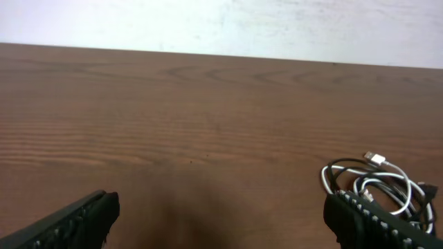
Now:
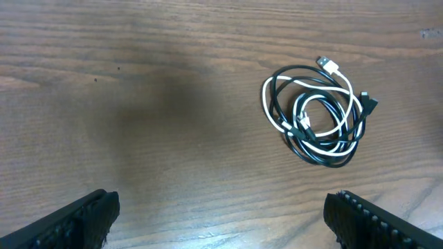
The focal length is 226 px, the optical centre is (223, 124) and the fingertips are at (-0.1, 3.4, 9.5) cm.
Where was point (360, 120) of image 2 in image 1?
[425, 202]
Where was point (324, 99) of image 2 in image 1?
[381, 183]
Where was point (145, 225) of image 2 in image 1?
out of view
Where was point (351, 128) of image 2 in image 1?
[419, 209]
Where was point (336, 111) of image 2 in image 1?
[397, 195]
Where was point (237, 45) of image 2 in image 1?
[294, 144]
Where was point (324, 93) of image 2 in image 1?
[379, 177]
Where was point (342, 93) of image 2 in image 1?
[396, 177]
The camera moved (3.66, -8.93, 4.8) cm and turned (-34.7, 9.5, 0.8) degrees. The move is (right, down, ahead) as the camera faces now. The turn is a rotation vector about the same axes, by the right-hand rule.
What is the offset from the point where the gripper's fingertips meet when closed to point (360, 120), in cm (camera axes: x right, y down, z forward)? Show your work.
In image 1: (425, 202)
Lens distortion: small
With the camera's turn undone = (425, 202) rotated by (34.7, -9.5, -0.8) degrees = (364, 57)
Parallax in y = 57 - 120 = -63 px
Pixels from centre = 57 - 124 = -67 px
Depth = (focal length * move down - pixels from centre * move ahead) / parallax = (226 * (-8.93) - (-67) * 4.8) / (-63) = (-2018.18 - (-321.6)) / (-63) = -1696.58 / (-63) = 26.9 cm
Right of the camera ~ 16.5 cm
Down from the camera ~ -0.6 cm
Offset = (right, down, depth) - fingertips = (16.5, -0.6, 26.9) - (-0.1, 3.4, 9.5) = (16.6, -4.0, 17.4) cm
Would closing now pinch that exact spot? no
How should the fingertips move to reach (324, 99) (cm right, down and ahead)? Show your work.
In image 1: (381, 183)
Lens distortion: small
With the camera's turn undone = (381, 183) rotated by (34.7, -9.5, -0.8) degrees = (334, 40)
Parallax in y = 40 - 99 = -59 px
Pixels from centre = 40 - 124 = -84 px
Depth = (focal length * move down - pixels from centre * move ahead) / parallax = (226 * (-8.93) - (-84) * 4.8) / (-59) = (-2018.18 - (-403.2)) / (-59) = -1614.98 / (-59) = 27.4 cm
Right of the camera ~ 12.5 cm
Down from the camera ~ -3.2 cm
Offset = (right, down, depth) - fingertips = (12.5, -3.2, 27.4) - (-0.1, 3.4, 9.5) = (12.6, -6.6, 17.9) cm
Would closing now pinch that exact spot? no
